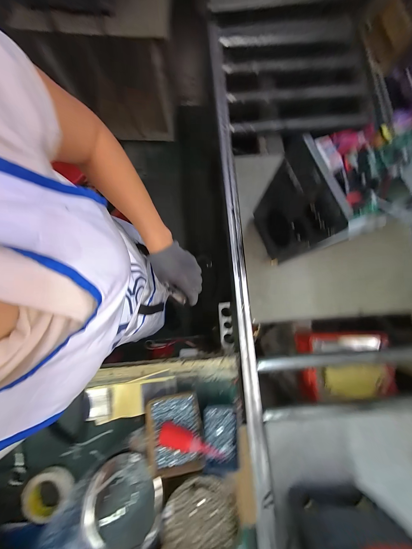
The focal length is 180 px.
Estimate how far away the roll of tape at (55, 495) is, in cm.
47.3
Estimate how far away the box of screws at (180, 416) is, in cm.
49.1
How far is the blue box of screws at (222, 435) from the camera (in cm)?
48.3
